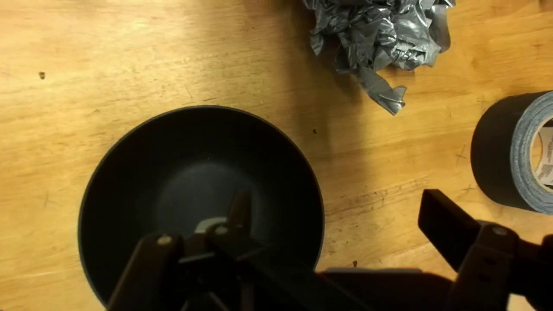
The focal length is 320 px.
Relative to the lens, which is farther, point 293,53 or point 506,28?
point 506,28

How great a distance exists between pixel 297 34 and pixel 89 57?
0.18 meters

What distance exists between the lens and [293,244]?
26.3cm

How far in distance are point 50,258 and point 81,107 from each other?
0.12 meters

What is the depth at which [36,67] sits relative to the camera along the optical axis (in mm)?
249

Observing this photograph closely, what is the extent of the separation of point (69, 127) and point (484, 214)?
1.407 feet

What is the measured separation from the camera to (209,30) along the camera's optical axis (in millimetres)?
277

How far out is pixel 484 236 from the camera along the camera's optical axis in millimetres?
111

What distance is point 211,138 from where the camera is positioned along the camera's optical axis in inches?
10.08

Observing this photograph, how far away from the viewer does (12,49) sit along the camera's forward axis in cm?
24.5

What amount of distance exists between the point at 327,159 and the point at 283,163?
0.07m

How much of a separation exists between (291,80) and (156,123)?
5.31 inches

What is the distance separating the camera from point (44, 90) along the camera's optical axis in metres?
0.25

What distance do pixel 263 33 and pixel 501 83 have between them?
0.915ft

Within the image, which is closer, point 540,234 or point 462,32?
point 462,32

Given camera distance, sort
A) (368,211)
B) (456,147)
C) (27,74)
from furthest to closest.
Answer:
(456,147), (368,211), (27,74)

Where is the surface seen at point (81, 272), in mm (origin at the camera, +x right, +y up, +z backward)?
(-162, -95, -262)

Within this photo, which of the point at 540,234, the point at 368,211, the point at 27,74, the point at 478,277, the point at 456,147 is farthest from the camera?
the point at 540,234

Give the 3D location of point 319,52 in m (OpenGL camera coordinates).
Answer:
(0.038, 0.094, -0.284)

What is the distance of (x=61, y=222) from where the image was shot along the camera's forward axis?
257mm

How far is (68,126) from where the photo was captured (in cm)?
25.6

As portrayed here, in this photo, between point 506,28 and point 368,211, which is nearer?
point 368,211

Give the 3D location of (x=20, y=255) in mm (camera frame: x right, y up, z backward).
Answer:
(-203, -78, -251)
